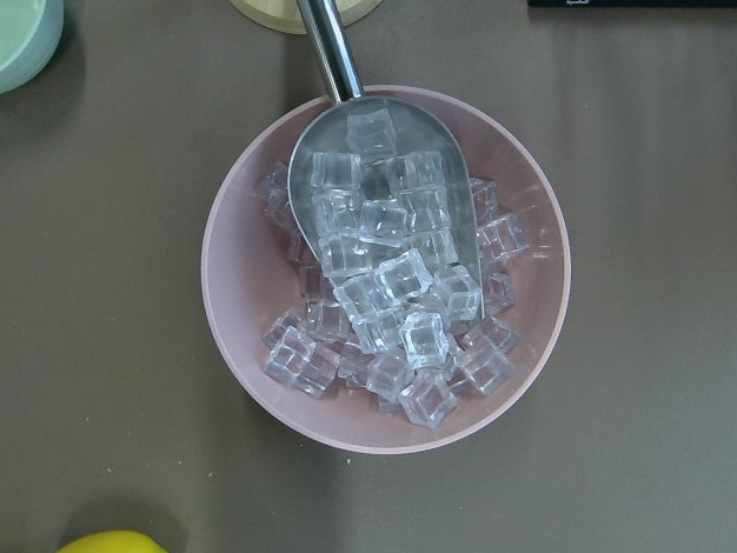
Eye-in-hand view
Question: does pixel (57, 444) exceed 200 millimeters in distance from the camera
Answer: yes

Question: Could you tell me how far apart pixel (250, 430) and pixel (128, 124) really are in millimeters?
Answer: 240

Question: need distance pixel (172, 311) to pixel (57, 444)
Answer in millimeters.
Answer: 126

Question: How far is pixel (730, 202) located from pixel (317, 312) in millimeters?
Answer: 300

